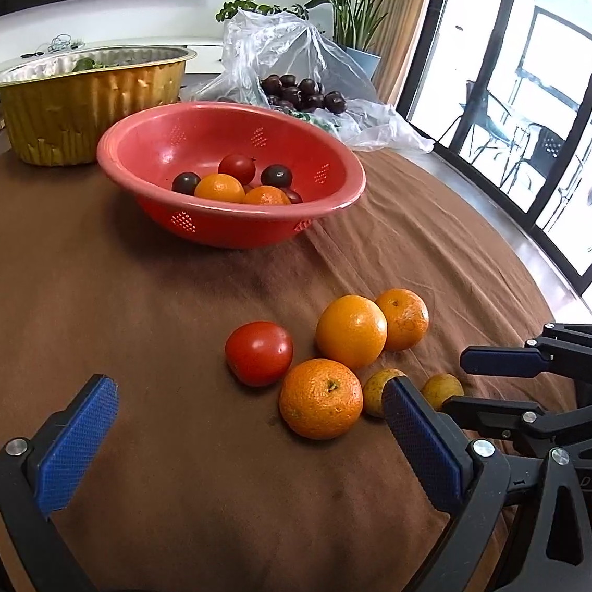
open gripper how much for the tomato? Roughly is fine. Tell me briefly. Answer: In reality, the tomato is 0.03 metres wide.
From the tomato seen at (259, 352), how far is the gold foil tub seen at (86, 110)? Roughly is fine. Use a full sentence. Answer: The estimated distance from the gold foil tub to the tomato is 0.25 metres.
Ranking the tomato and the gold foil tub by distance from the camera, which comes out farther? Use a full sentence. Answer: Of the tomato and the gold foil tub, the one sitting further away is the gold foil tub.
